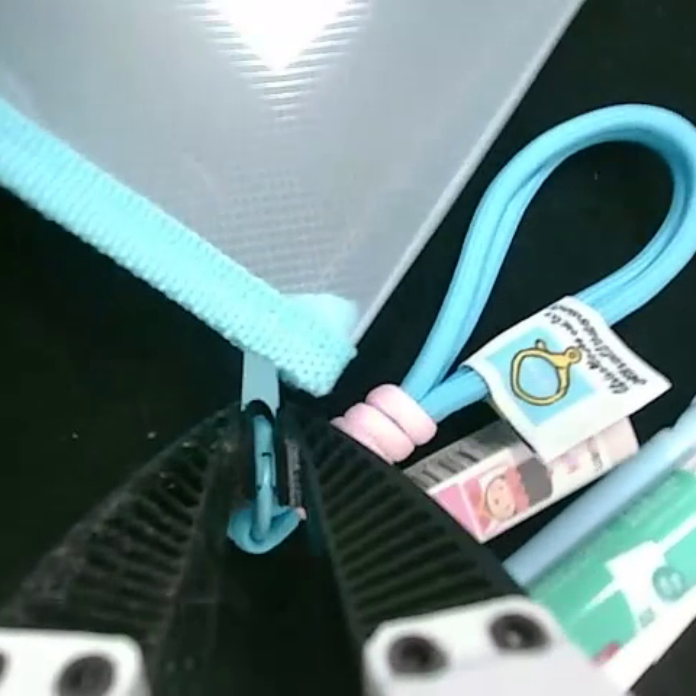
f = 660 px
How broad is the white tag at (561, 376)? roughly 0.03 m
